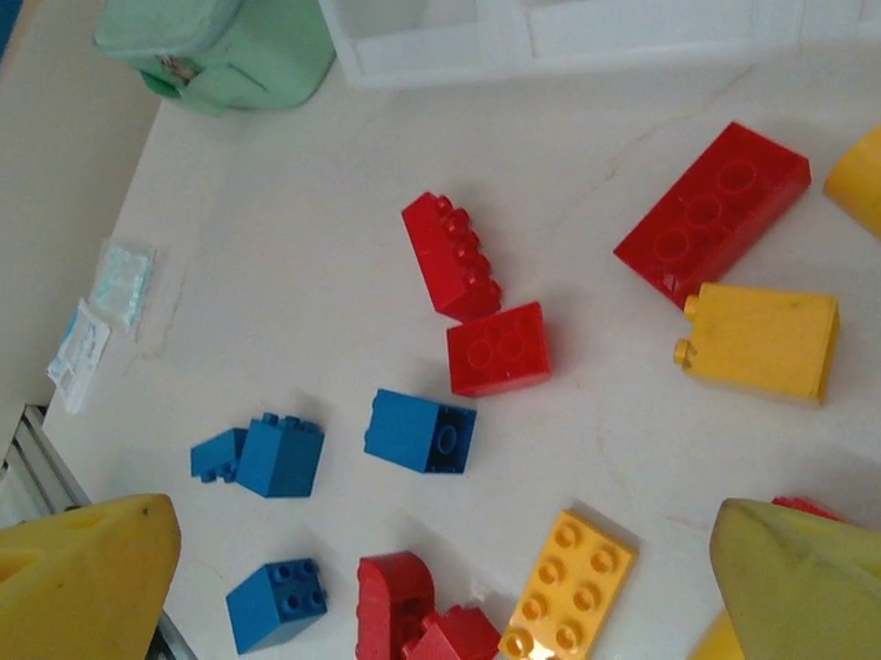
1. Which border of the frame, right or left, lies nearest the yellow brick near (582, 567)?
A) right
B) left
A
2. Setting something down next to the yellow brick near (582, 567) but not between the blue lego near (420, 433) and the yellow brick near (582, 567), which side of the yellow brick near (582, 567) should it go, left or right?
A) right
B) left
A
